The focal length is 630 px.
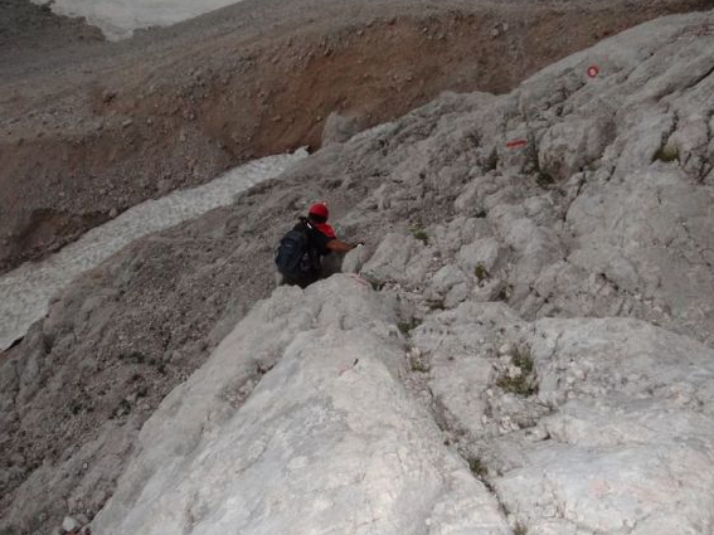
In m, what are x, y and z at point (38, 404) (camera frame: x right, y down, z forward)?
(-5.98, 2.58, 11.80)

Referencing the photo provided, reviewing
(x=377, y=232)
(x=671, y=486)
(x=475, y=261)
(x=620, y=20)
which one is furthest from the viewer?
(x=620, y=20)

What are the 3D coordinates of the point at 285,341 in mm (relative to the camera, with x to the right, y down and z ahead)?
(-978, 1010, 8608)

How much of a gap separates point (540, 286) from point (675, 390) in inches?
99.4

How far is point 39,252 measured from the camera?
1914 cm

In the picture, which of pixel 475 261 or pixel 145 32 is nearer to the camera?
pixel 475 261

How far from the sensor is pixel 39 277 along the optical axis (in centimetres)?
1792

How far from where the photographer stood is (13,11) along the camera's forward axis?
34006mm

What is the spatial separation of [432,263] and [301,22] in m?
15.5

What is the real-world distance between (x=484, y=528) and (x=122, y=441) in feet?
20.3

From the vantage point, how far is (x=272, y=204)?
50.2 ft

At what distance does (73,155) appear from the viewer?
66.0 feet

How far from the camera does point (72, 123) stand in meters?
20.6

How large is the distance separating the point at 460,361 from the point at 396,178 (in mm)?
6865

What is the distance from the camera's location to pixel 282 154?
2086 cm

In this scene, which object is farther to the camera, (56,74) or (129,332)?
(56,74)

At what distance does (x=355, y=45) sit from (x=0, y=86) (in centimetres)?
1467

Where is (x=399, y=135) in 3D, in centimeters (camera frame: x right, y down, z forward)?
(110, -341, 1630)

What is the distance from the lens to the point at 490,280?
29.6 feet

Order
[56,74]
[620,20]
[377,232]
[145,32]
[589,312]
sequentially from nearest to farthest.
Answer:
[589,312], [377,232], [620,20], [56,74], [145,32]

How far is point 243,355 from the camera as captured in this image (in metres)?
8.91

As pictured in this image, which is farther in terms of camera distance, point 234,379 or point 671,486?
point 234,379

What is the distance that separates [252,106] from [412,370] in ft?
51.8
